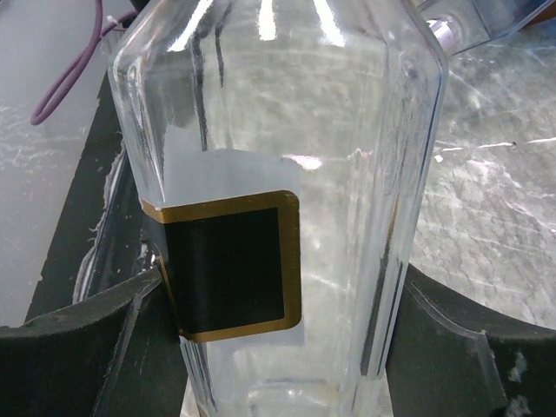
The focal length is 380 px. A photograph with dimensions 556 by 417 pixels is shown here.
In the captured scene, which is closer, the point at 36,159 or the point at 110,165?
the point at 110,165

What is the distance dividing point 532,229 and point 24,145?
1.785ft

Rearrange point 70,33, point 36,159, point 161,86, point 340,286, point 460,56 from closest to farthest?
point 161,86, point 340,286, point 460,56, point 36,159, point 70,33

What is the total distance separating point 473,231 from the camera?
0.943 ft

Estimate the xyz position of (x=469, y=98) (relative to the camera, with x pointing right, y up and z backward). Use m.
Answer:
(0.183, 0.105, -0.345)

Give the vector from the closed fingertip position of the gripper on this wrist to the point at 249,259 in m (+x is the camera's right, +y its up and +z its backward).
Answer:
(-0.011, 0.007, 0.066)

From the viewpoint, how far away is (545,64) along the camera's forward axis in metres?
0.341

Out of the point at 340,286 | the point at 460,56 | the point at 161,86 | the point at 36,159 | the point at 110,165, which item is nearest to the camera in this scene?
the point at 161,86

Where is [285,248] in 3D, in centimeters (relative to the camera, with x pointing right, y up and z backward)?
(0.2, -0.9, -8.3)

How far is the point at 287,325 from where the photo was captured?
3.69 inches

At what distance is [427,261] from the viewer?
11.28 inches

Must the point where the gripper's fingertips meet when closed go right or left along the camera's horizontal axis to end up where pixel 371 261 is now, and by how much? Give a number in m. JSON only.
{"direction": "right", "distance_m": 0.018}

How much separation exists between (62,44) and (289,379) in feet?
2.018

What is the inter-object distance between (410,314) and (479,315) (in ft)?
0.062

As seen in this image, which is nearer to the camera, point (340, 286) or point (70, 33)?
point (340, 286)

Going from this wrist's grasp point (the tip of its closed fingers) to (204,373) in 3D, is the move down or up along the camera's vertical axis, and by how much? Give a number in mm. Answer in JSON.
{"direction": "down", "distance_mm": 28}

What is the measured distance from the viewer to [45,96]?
0.507 m

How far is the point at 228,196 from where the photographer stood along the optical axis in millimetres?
75

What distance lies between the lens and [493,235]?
282mm

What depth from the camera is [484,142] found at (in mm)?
320

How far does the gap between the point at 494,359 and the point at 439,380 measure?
0.082 ft

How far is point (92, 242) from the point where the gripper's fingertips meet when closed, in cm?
28.8

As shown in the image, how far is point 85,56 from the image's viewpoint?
52.7 cm

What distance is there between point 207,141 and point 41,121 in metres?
0.509

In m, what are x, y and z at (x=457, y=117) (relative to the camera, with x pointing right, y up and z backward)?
(0.168, 0.085, -0.339)

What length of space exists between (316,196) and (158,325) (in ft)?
0.182

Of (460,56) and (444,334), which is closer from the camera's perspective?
(444,334)
